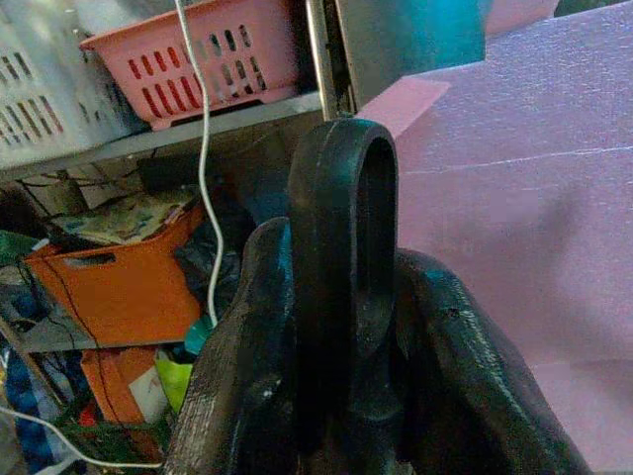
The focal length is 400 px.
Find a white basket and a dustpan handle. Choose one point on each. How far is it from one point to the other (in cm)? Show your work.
White basket: at (62, 103), depth ≈ 50.7 cm
Dustpan handle: at (343, 175), depth ≈ 6.0 cm
Offset across the image ≈ 37.6 cm
Depth offset = 50.7 - 6.0 = 44.7 cm
Straight-line distance = sqrt(offset across the image^2 + depth offset^2) = sqrt(37.6^2 + 44.7^2) = 58.4 cm
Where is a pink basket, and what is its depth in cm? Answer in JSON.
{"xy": [244, 48], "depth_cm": 46.5}
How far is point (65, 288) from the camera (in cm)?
68.3
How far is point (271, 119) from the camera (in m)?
0.503
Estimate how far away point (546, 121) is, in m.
0.238
